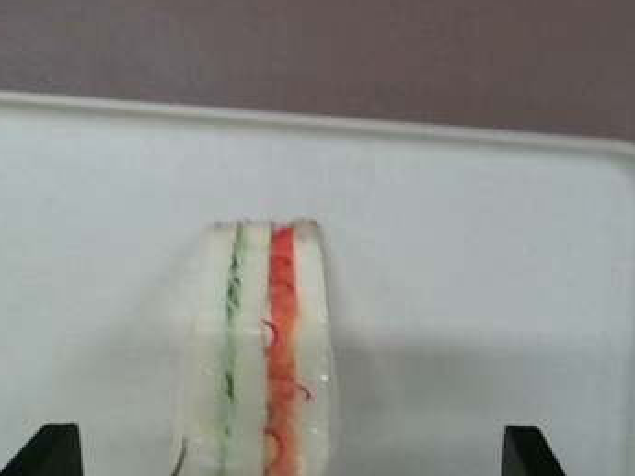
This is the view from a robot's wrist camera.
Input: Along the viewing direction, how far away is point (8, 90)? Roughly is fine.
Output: 31 centimeters
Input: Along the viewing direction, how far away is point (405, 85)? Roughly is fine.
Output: 32 centimeters
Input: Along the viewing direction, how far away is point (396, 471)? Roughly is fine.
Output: 33 centimeters
